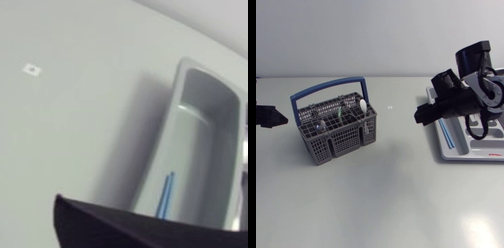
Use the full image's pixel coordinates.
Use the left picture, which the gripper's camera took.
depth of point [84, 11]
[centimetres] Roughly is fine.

Approximately 46 cm.

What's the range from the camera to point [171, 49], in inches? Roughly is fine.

Approximately 18 in.

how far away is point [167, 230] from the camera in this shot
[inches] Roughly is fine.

Approximately 3 in.

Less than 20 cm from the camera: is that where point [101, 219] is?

Yes.

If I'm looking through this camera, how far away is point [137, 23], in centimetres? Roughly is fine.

Approximately 48 cm.

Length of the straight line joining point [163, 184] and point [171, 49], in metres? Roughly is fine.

Approximately 0.23 m.

